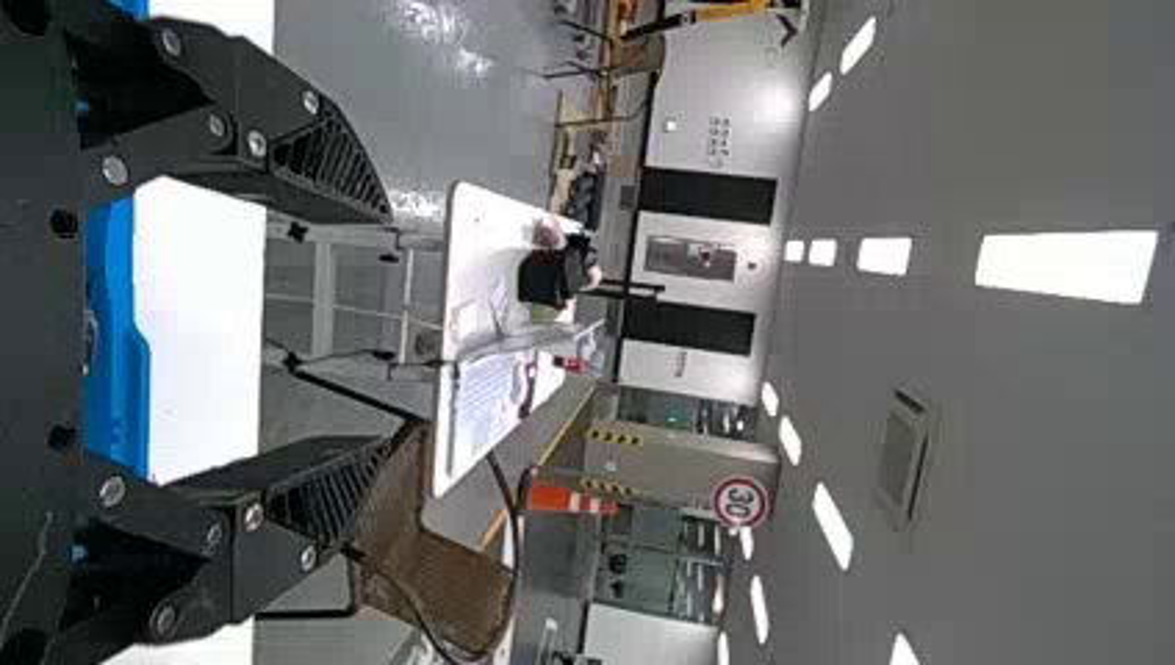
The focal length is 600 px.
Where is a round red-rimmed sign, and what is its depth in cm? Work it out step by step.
Location: (741, 491)
Edge pixels: (713, 502), (769, 502)
Span in pixels = 769 − 713 = 56 px
Actual span ≈ 45.9 cm
Distance from the camera = focal length × actual span / span in pixels = 600 × 45.9 / 56 = 491.8 cm
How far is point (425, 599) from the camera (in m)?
1.694
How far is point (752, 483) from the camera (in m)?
5.035
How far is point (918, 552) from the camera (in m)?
3.501
